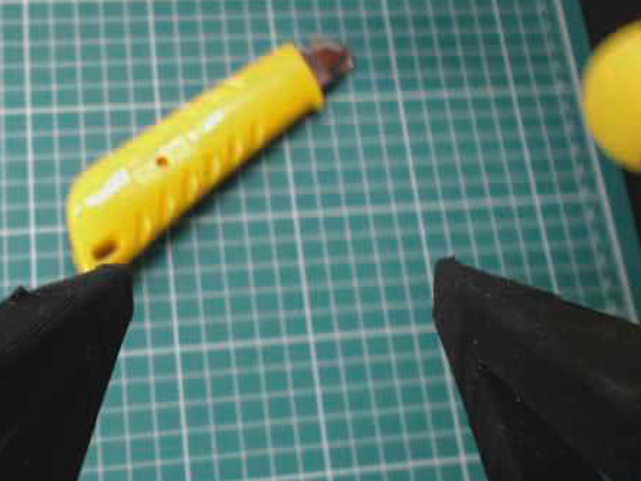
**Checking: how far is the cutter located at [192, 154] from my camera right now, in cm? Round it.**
It's 33 centimeters away.

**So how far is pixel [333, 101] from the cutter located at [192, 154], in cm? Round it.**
Roughly 7 centimeters in a straight line.

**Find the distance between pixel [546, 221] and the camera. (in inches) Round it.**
Looks like 15 inches.

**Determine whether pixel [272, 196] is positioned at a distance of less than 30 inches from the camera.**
yes

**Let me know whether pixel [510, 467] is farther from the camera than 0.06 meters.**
yes

